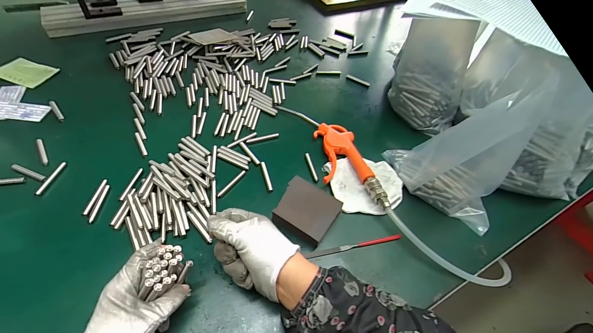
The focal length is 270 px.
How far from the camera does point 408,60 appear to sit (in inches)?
20.05

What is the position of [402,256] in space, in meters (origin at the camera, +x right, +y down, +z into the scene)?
(0.142, 0.121, 0.368)

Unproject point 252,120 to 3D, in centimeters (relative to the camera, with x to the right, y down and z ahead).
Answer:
(-8.4, -8.6, 51.5)

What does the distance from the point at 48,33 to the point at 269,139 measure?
61.2cm

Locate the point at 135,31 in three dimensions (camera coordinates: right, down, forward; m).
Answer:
(-0.398, -0.335, 0.677)

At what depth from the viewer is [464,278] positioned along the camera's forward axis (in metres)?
0.358

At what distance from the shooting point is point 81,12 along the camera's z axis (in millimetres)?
656

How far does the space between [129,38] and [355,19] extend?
31.62 inches

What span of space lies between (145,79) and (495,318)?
148.2 centimetres

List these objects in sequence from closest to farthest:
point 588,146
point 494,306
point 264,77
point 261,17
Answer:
point 588,146
point 264,77
point 261,17
point 494,306

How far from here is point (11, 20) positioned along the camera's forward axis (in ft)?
2.162

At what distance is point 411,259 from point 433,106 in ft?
0.898

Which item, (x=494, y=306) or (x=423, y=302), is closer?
(x=423, y=302)

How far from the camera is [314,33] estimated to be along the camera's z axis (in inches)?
30.93

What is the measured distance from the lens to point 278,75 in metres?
0.621

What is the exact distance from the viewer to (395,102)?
21.25 inches

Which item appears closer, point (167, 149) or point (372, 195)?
point (372, 195)

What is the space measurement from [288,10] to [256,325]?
0.853 metres

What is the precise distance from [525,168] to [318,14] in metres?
0.706

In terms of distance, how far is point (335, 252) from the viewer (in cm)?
36.9

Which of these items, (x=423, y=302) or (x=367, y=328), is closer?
(x=367, y=328)

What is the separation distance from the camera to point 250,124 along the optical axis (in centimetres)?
50.8

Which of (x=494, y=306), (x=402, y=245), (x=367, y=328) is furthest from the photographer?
(x=494, y=306)
